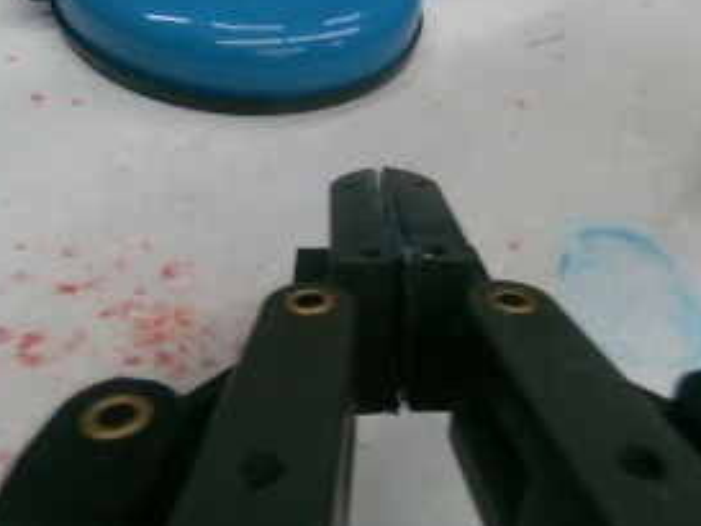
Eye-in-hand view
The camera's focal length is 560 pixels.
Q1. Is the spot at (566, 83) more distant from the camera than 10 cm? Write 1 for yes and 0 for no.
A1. 1

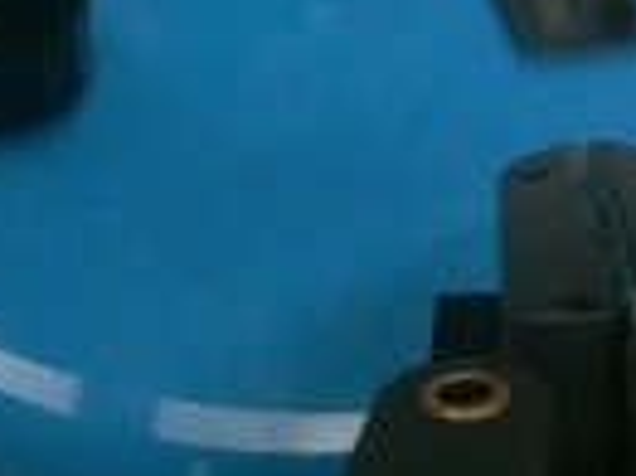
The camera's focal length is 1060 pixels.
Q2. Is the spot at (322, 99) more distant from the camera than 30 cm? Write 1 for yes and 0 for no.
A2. 0

